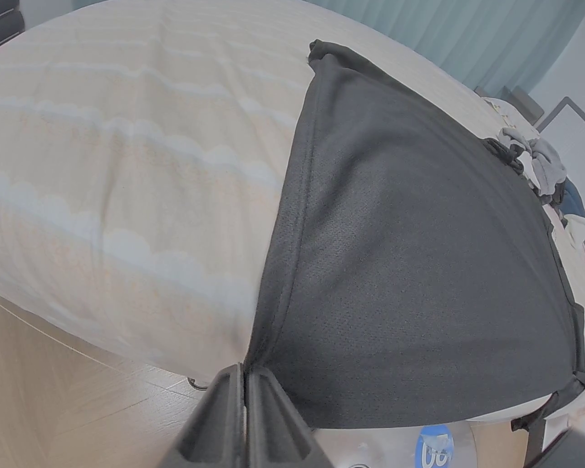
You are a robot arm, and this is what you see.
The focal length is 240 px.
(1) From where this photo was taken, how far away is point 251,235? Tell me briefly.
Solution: Looks like 12.3 cm.
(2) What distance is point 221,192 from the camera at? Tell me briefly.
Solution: Close to 12.8 cm.
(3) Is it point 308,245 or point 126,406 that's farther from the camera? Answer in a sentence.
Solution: Point 126,406 is the farther one.
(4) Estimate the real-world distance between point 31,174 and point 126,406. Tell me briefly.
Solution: About 48.5 cm apart.
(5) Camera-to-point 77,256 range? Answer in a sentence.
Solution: The camera is 8.8 cm from point 77,256.
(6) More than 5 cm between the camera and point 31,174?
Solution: Yes
